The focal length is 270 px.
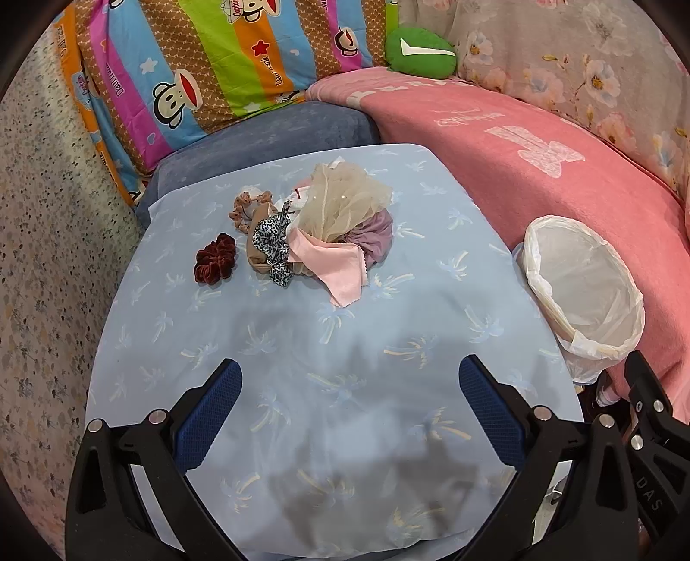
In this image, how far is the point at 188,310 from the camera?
316 millimetres

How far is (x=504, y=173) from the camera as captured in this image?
43.6 centimetres

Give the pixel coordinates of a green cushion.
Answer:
(421,52)

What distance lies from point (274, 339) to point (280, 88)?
3.356 feet

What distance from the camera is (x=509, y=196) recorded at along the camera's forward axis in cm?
45.0

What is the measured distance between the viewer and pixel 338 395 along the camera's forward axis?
238 millimetres

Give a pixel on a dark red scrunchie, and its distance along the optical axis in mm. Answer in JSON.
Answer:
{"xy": [217, 264], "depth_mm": 330}

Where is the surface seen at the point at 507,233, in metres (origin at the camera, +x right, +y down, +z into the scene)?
(0.333, -0.103, 0.488)

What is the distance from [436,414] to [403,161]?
462 mm

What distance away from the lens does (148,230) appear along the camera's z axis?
0.472 m

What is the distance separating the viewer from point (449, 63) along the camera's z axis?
34.43 inches

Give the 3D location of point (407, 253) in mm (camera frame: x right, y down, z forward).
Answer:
(74, -38, 340)

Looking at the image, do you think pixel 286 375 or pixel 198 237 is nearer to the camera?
pixel 286 375

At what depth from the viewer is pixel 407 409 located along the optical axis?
0.733 feet

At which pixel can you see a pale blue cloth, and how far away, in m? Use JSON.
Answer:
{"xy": [302, 345], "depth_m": 0.274}

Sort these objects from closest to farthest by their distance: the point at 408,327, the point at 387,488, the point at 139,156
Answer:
the point at 387,488 < the point at 408,327 < the point at 139,156

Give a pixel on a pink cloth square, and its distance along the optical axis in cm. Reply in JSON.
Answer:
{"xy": [334, 268], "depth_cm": 29.7}

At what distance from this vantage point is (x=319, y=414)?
22.7 centimetres

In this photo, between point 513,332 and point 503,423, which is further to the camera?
point 513,332

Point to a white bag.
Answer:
[582, 294]

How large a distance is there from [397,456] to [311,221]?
256mm

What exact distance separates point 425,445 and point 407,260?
0.219 m

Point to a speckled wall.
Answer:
(39, 259)
